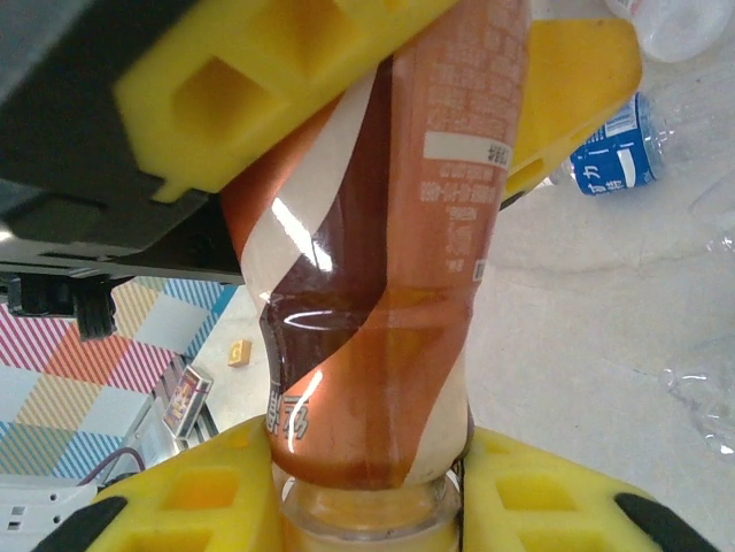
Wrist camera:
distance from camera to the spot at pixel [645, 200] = 0.327 m
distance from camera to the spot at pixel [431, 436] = 0.065 m
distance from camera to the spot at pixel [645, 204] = 0.326 m
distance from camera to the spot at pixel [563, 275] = 0.348 m
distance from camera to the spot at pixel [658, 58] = 0.331 m
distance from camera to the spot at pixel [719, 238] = 0.288 m
